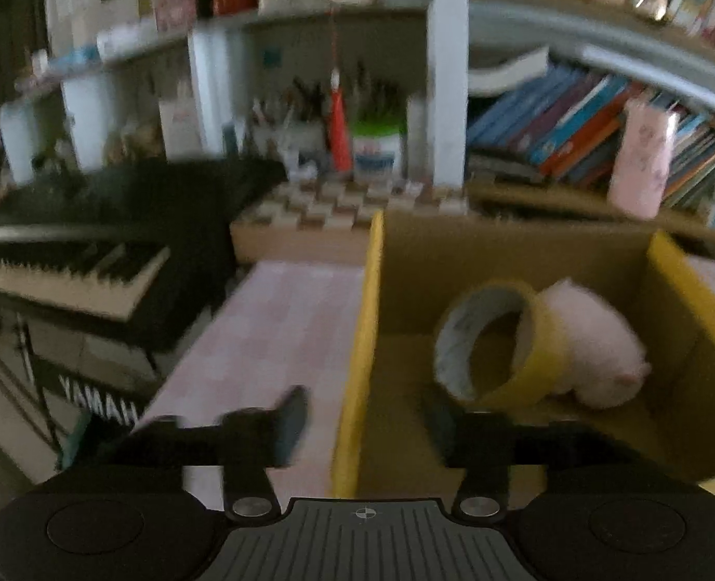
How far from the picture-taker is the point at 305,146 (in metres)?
0.648

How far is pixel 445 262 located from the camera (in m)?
0.281

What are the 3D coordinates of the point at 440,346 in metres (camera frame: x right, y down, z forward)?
(0.057, 0.039, 0.261)

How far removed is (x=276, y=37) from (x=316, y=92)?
176 millimetres

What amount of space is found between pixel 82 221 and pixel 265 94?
45.1cm

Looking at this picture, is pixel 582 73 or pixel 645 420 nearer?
pixel 645 420

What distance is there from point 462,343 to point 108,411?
2.785 feet

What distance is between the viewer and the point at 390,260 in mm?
284

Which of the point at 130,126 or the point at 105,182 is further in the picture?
the point at 130,126

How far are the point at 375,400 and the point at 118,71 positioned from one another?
97.2 cm

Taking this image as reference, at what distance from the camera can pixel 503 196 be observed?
509 mm

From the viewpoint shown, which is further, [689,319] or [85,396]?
[85,396]

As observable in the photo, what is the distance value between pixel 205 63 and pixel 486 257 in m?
0.578

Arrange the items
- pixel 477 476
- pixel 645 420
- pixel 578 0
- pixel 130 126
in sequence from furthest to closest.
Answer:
pixel 130 126 → pixel 578 0 → pixel 645 420 → pixel 477 476

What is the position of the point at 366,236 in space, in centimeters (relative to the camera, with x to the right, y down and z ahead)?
(0.9, -5.5, 39.7)

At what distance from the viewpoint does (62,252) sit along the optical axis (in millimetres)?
470

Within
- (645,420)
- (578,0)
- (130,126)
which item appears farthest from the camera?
(130,126)

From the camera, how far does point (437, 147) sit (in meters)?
0.470

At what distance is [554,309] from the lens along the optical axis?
0.798 feet

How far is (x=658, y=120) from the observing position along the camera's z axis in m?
0.361

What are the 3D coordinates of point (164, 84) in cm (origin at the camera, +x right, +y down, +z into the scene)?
(-48.2, -51.3, 78.3)

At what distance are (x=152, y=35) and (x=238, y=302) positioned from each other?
555 millimetres

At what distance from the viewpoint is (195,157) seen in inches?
24.01
